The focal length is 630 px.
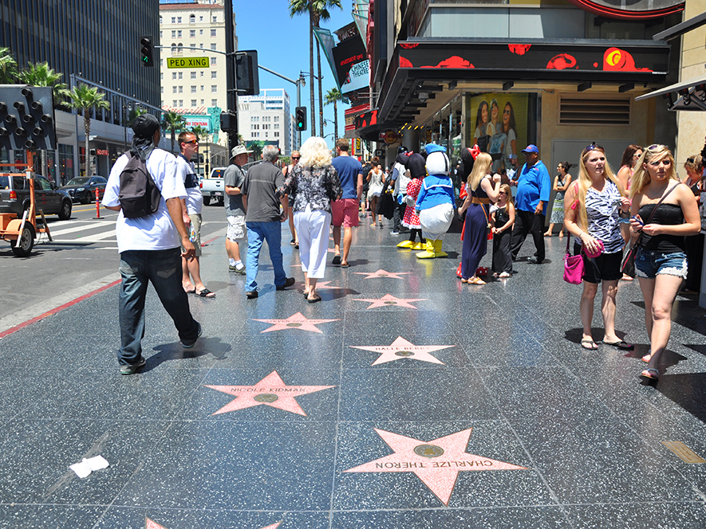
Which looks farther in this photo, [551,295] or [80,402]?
[551,295]

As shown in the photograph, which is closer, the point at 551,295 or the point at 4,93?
the point at 551,295

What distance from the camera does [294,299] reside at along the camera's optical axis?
784 centimetres

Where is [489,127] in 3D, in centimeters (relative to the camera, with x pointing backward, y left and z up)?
(-1637, -354, 358)

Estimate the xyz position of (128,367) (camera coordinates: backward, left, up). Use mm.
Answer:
(-4954, 1799, -826)

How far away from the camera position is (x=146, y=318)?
6944mm

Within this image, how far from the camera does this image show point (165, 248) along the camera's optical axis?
4908 mm

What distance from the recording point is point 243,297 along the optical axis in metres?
7.96

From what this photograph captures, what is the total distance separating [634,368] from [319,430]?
2.79m

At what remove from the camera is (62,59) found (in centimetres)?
6342

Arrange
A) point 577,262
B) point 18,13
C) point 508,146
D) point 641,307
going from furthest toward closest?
point 18,13, point 508,146, point 641,307, point 577,262

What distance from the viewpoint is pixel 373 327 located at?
6454mm

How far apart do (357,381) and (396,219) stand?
11.0 metres

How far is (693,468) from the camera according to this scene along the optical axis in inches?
135

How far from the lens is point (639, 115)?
16.2 m

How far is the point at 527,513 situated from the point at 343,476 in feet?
3.06

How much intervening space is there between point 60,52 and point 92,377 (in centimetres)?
6771

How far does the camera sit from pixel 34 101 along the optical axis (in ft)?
45.1

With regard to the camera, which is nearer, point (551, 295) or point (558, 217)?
point (551, 295)

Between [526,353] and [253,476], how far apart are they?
3.07 meters

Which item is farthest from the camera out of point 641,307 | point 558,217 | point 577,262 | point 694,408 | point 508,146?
point 508,146

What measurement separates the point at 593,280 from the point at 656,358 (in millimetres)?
967

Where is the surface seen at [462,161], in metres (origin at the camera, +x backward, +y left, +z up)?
(-9.50, -1.65, 1.56)
